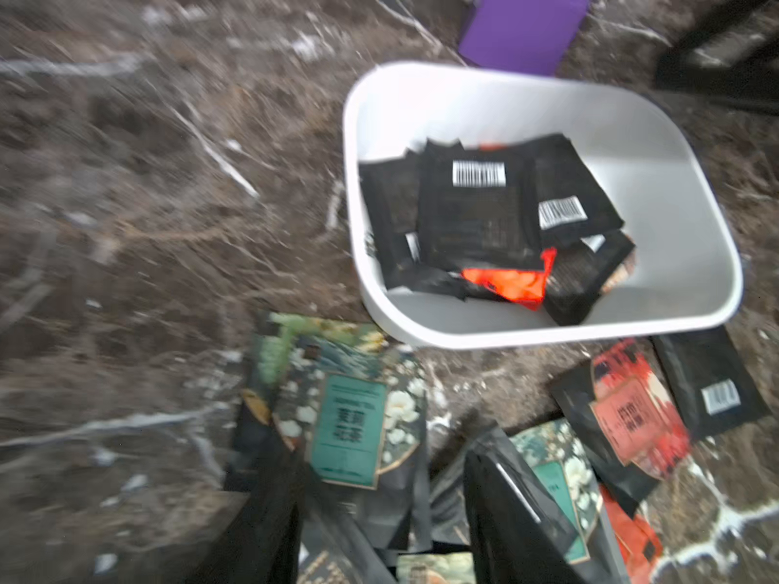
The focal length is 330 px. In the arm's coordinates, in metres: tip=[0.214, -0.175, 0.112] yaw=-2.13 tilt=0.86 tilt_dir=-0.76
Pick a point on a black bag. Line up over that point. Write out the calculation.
Black bag: at (712, 384)
Spot straight below the gripper: (355, 447)
Gap right in the image ≈ 0.272 m
Gap up in the image ≈ 0.036 m
Image right, in the arm's axes = (cos(yaw), sin(yaw)) = (cos(-2.13), sin(-2.13)) = (-0.531, -0.848)
Image up, in the arm's axes = (-sin(yaw), cos(yaw)) = (0.848, -0.531)
Move = gap right × image right + gap up × image up = 0.272 × (-0.531, -0.848) + 0.036 × (0.848, -0.531) = (-0.114, -0.250) m
New position = tip + move = (0.214, -0.175) + (-0.114, -0.250) = (0.100, -0.425) m
Length of the move = √((-0.114)² + (-0.250)²) = 0.275 m
Lined up already (within 0.02 m)? 0.275 ≥ 0.02, so no
